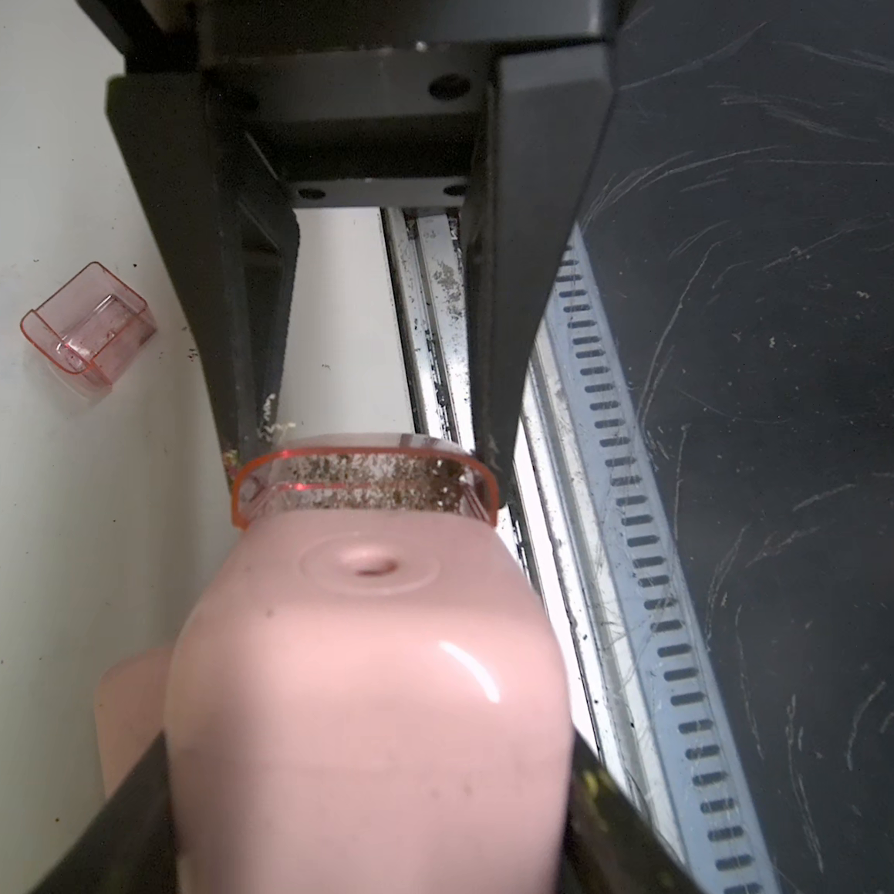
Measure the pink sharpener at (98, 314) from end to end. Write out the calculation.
True size ≈ 6.7 cm
Edges: (56, 365), (124, 284)
Apparent size = √((124 − 56)² + (365 − 284)²) = 106 px
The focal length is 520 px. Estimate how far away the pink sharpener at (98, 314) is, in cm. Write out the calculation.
Distance = focal length × true size / apparent size = 520 × 6.7 / 106 = 32.9 cm
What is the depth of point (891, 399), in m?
0.314
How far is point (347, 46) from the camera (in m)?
0.089
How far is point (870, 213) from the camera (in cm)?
35.5
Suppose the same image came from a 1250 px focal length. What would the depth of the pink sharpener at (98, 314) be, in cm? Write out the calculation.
Distance = focal length × true size / apparent size = 1250 × 6.7 / 106 = 79.0 cm
